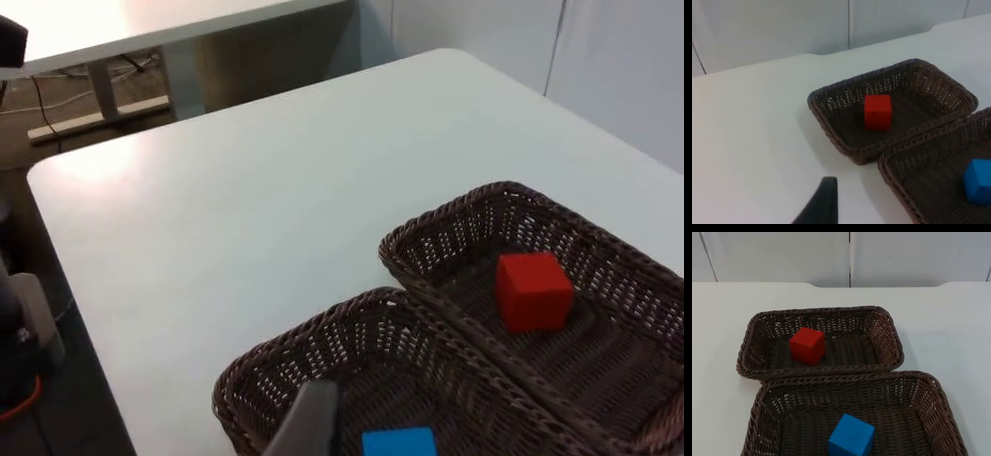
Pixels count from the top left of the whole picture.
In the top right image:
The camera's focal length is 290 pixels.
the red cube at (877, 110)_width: 50 millimetres
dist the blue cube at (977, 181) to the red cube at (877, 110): 197 millimetres
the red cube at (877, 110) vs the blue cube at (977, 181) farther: the red cube
